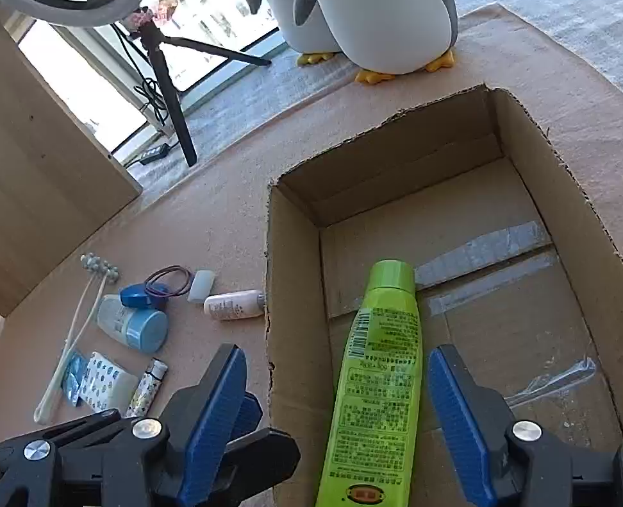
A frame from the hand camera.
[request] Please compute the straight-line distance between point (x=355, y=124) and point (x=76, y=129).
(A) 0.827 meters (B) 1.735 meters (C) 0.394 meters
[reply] C
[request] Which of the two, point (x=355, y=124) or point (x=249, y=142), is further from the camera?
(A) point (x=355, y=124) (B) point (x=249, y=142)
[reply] B
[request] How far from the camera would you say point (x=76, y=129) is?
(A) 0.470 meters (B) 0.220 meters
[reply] A
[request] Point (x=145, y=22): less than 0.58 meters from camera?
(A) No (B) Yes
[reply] B
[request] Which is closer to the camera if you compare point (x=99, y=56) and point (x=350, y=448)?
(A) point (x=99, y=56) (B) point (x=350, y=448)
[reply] B
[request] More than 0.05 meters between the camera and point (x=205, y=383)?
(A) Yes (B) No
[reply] A
